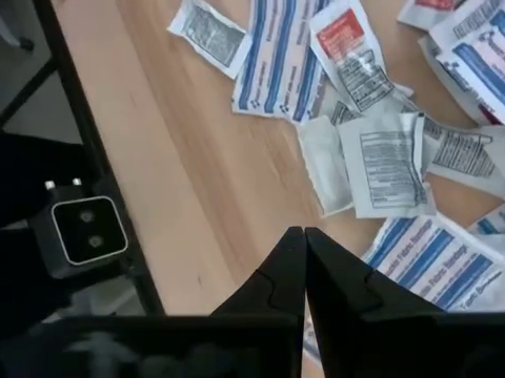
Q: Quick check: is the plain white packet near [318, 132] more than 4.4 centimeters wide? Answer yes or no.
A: no
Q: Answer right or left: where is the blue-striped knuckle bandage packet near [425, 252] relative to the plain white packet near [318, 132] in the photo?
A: right
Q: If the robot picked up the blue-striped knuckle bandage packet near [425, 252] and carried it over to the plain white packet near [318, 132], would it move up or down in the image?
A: up
